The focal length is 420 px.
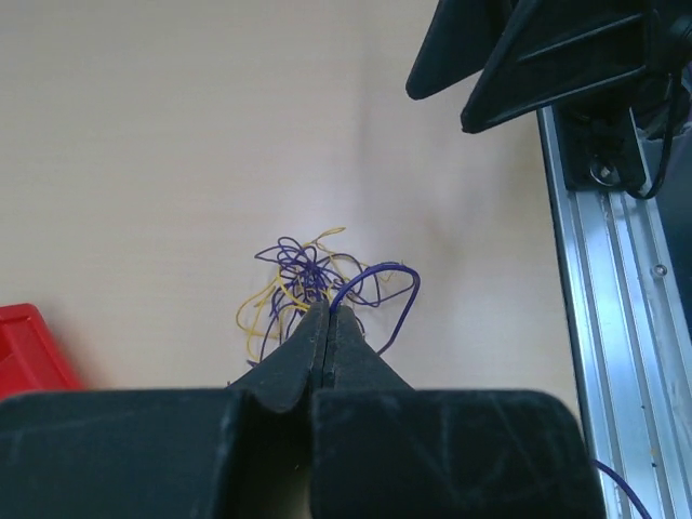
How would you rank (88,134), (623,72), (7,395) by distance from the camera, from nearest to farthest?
(623,72)
(7,395)
(88,134)

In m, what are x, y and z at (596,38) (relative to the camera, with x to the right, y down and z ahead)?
(0.107, -0.098, 0.181)

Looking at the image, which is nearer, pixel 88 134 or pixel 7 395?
pixel 7 395

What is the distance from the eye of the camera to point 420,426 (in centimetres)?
3.3

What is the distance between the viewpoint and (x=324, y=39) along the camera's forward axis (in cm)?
48.6

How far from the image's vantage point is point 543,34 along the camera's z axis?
17.7cm

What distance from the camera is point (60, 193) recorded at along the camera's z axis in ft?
1.41

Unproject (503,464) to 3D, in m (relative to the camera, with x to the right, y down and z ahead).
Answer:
(0.011, 0.015, 0.031)

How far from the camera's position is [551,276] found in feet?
1.21

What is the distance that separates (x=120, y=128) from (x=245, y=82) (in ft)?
0.48

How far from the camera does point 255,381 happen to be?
0.08 metres

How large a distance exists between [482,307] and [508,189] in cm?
12.1

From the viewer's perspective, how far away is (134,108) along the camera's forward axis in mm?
465

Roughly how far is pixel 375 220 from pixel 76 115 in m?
0.36

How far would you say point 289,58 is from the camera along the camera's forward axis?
0.48 metres

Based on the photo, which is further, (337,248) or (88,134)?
(88,134)

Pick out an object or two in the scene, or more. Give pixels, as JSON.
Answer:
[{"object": "single purple strand", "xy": [377, 270]}]

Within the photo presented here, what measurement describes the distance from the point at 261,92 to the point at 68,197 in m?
0.23
